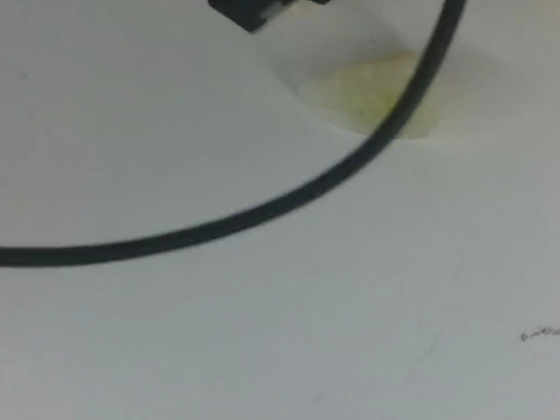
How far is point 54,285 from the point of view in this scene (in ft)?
1.298

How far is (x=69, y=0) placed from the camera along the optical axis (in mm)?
430

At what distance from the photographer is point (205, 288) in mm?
370

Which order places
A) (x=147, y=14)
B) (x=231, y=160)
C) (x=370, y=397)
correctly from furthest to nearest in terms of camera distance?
(x=147, y=14) → (x=231, y=160) → (x=370, y=397)

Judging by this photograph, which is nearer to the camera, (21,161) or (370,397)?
(370,397)

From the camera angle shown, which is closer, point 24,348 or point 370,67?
point 370,67

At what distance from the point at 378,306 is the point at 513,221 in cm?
5.9

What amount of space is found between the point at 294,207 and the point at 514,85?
0.097 meters

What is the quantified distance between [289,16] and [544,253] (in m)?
0.145

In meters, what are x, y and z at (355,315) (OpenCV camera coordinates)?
(0.028, 0.040, 0.344)

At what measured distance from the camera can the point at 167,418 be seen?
36.2 cm

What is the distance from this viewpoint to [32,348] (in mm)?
392

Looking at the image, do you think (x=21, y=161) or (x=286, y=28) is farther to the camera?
(x=21, y=161)

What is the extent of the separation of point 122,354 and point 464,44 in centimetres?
18.3

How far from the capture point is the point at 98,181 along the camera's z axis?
1.314 ft

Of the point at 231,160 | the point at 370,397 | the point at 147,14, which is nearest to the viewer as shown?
the point at 370,397

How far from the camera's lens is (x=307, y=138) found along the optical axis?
37.0cm

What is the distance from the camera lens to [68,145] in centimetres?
41.0

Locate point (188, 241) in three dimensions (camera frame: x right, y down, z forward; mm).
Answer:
(-37, 13, 377)

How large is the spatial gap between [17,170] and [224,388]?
0.139 m

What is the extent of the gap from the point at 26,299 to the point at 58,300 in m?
0.015

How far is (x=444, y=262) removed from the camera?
33.7 cm

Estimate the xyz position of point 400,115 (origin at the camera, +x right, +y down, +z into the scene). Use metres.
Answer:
(0.046, -0.036, 0.350)
